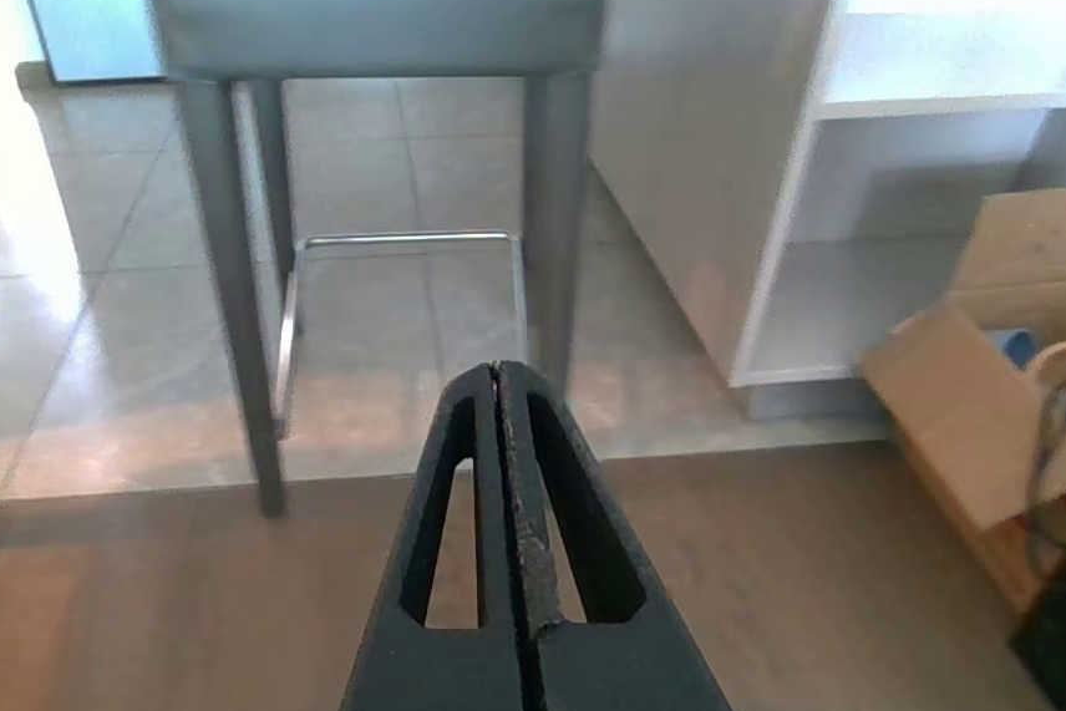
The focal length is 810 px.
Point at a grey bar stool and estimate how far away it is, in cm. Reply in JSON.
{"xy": [263, 21], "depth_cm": 65.5}
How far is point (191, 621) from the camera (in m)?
0.884
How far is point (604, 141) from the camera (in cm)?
149.9
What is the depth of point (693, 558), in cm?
93.6
